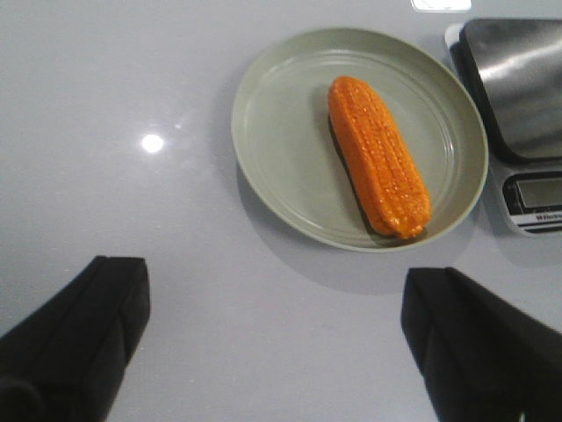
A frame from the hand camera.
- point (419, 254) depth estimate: 13in
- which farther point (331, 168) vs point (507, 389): point (331, 168)
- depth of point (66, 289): 4in
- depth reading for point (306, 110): 14in
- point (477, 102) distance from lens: 14in
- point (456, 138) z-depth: 14in
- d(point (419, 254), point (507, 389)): 10in
